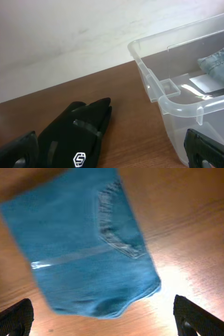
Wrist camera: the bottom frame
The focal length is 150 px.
### Operator check: the denim located at 84,252 left or right of TCP?
left

### I need the approach-axis distance from the fingertips to the denim located at 84,252. Use meters. Just the number.
0.180

